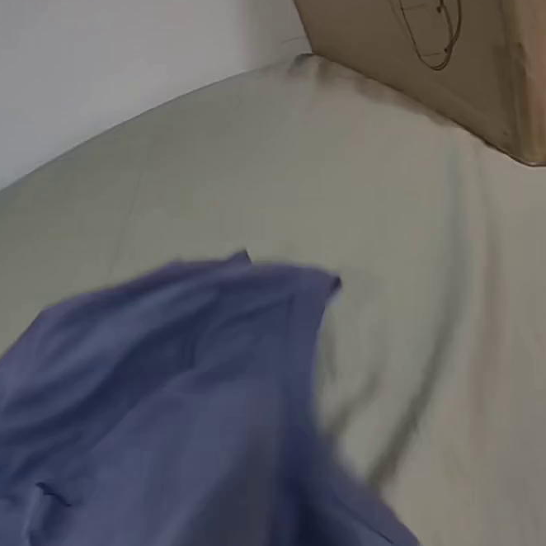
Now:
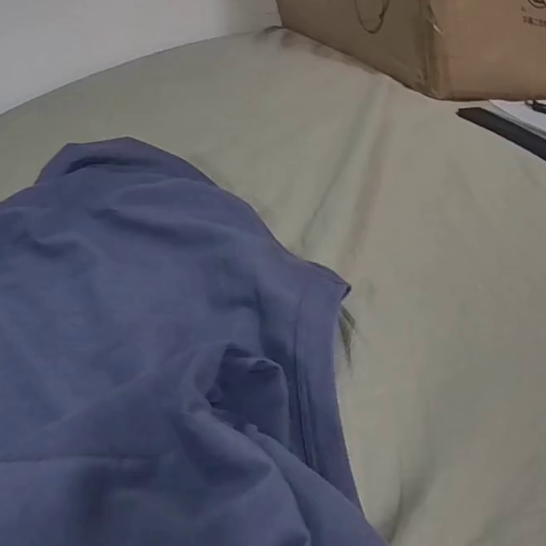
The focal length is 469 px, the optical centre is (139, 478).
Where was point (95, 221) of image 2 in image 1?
[127, 441]
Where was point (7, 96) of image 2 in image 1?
[21, 160]
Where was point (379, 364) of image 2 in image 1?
out of view
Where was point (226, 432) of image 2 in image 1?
out of view
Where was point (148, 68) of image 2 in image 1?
[172, 121]
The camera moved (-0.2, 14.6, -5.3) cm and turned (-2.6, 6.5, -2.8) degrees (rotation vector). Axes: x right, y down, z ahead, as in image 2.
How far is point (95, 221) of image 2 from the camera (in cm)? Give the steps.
Same point in image 1: (127, 441)
Lens distortion: too large to triangulate
Depth by eye ≈ 29.2 cm
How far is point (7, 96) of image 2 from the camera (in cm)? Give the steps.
Same point in image 1: (21, 160)
Lens distortion: too large to triangulate
Depth by eye ≈ 75.4 cm
